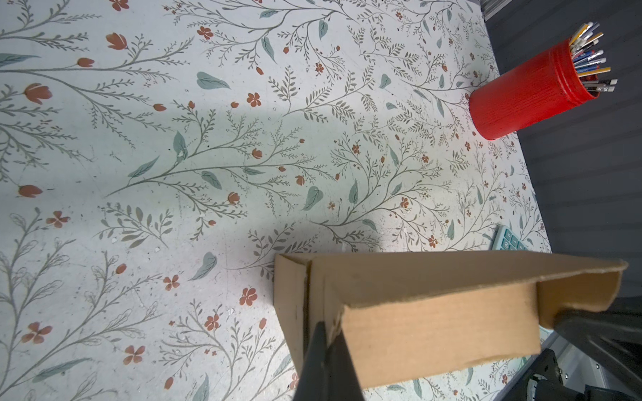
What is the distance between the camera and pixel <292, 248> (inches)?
Approximately 10.6 inches
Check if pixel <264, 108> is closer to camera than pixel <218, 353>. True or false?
False
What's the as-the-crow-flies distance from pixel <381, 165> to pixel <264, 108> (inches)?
Approximately 6.9 inches
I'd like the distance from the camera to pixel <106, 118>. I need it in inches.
Approximately 8.4 inches
